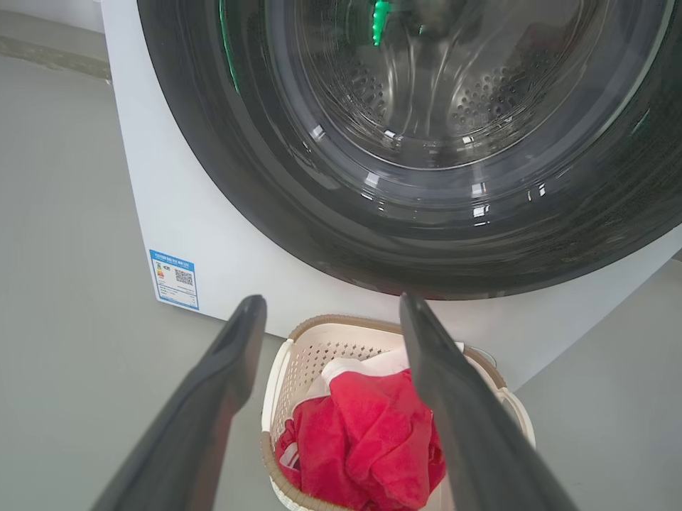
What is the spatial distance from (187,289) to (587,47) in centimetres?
54.2

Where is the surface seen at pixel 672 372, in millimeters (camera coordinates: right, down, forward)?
(706, 251, 732)

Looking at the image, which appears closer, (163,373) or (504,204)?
(504,204)

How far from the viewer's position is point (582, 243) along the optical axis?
30.6 cm

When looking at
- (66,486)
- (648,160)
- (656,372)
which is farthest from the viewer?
(656,372)

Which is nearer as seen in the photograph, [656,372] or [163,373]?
[163,373]

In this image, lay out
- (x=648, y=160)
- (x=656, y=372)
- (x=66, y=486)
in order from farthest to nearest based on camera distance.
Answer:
(x=656, y=372) → (x=66, y=486) → (x=648, y=160)

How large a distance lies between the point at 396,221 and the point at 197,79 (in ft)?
0.730

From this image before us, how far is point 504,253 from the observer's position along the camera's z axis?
33.0 centimetres

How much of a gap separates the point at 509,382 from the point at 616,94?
400 millimetres

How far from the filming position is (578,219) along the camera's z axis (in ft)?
0.974

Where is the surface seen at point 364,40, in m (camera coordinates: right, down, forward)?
(0.021, -0.200, 0.314)

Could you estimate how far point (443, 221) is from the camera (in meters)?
0.346

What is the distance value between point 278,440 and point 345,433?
83 millimetres

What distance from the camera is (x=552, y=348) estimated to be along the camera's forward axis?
45.0cm

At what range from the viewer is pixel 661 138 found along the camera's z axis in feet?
0.813

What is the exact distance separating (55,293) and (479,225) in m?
0.630

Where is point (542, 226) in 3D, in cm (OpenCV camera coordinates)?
(17.9, -2.6, 31.0)

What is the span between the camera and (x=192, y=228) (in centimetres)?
43.8

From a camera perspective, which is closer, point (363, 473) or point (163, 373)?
point (363, 473)

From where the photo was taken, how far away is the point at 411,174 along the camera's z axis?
36.3 cm

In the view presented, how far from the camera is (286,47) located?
0.305 m

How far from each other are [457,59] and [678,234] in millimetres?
265
